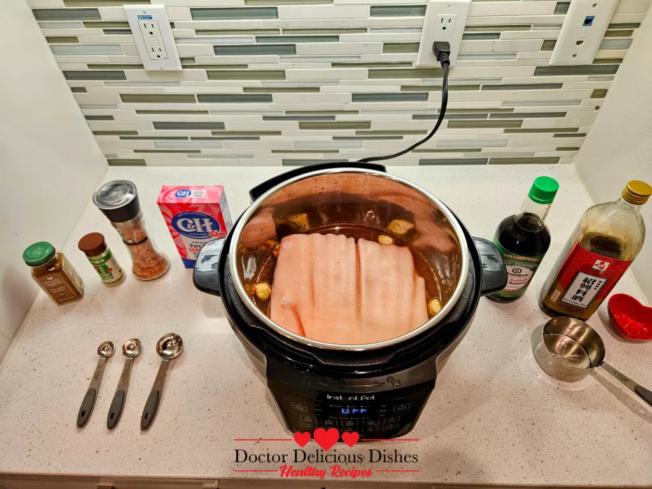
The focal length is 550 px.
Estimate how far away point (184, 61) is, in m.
0.737
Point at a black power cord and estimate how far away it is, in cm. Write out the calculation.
Pixel: (445, 64)
Edges: (396, 157), (449, 45)
Apparent span = sqrt((449 - 396)^2 + (157 - 45)^2) = 124 px
Real span ≈ 15.8 cm
Depth = focal length * real span / apparent span = 550 * 15.8 / 124 = 70.1 cm
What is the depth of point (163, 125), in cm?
82.2
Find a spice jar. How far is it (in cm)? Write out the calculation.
Pixel: (130, 226)
Edges: (108, 183), (156, 277)
Apparent span = sqrt((156 - 108)^2 + (277 - 183)^2) = 106 px
Real span ≈ 12.9 cm
Depth = focal length * real span / apparent span = 550 * 12.9 / 106 = 66.9 cm
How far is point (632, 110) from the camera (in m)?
0.712
